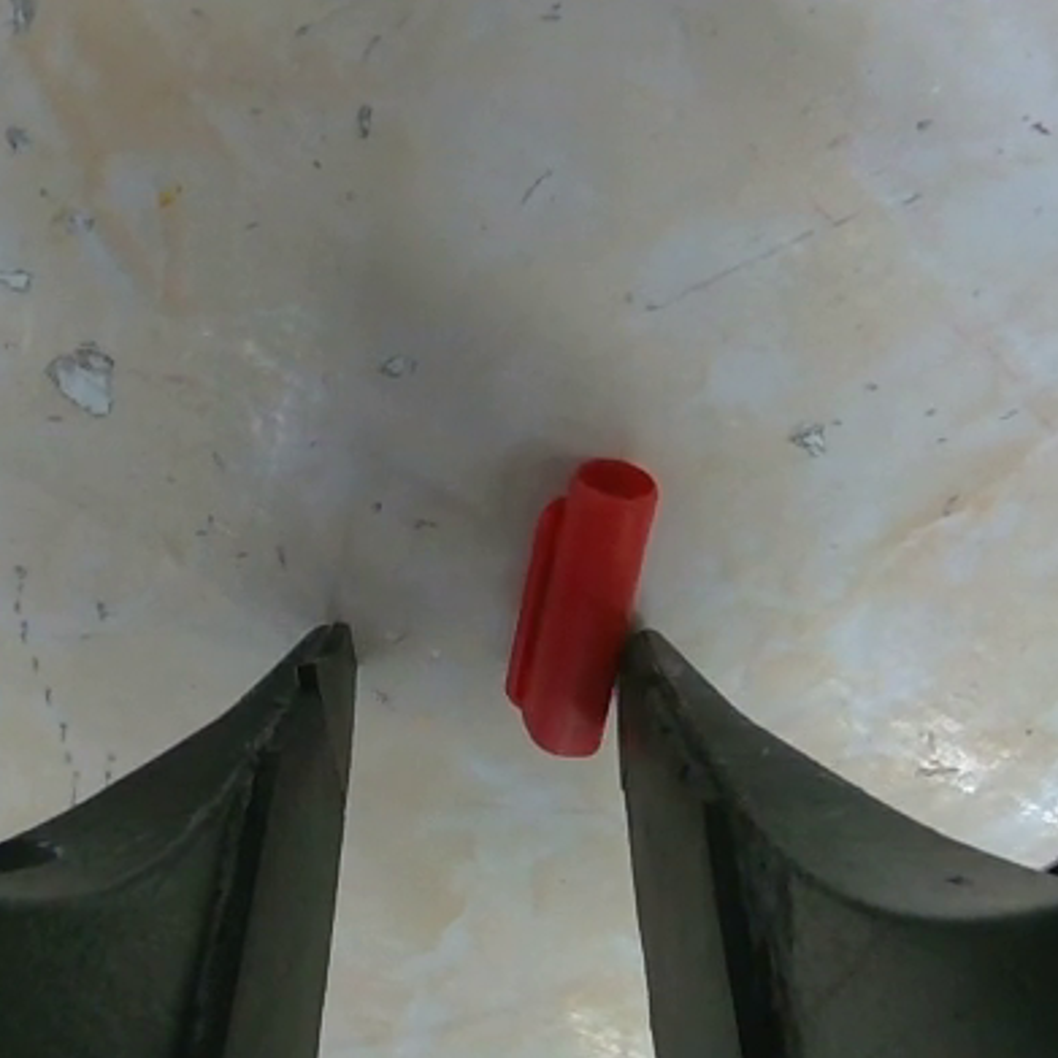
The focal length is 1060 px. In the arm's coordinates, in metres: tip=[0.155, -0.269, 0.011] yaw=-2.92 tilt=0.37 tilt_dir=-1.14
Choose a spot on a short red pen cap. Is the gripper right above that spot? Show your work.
Short red pen cap: at (583, 604)
Spot straight below the gripper: (490, 652)
Error right in the picture ≈ 0.013 m
Error up in the picture ≈ 0.013 m
Picture right, in the arm's axes = (cos(yaw), sin(yaw)) = (cos(-2.92), sin(-2.92)) = (-0.976, -0.220)
Picture up, in the arm's axes = (-sin(yaw), cos(yaw)) = (0.220, -0.976)
Move = error right × picture right + error up × picture up = 0.013 × (-0.976, -0.220) + 0.013 × (0.220, -0.976) = (-0.010, -0.016) m
Goal = tip + move = (0.155, -0.269) + (-0.010, -0.016) = (0.145, -0.285) m
Distance to move = √((-0.010)² + (-0.016)²) = 0.019 m
Lined up (within 0.02 m)? 0.019 < 0.02, so yes
